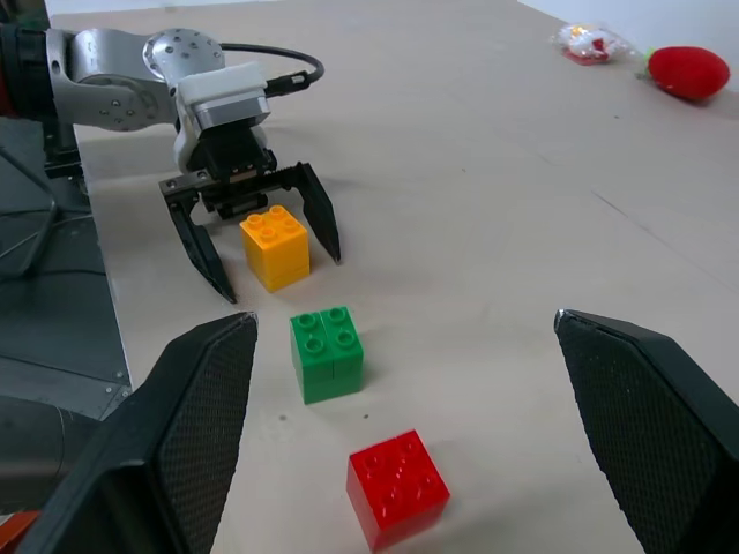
**Which of the surface at [516, 164] and the surface at [689, 374] is the camera farther from?
a. the surface at [689, 374]
b. the surface at [516, 164]**
b

**Which of the surface at [344, 478] and the surface at [622, 327] is the camera farther from?
a. the surface at [344, 478]
b. the surface at [622, 327]**
a

**Which of the surface at [162, 403] and the surface at [45, 67] is the camera farther from?
a. the surface at [45, 67]
b. the surface at [162, 403]**
a

**The surface at [206, 369] is how far from the camera?
a. 11 cm
b. 7 cm**
b

**How far is the surface at [516, 164] located from the surface at [344, 478]?
a. 32 cm
b. 47 cm**
a

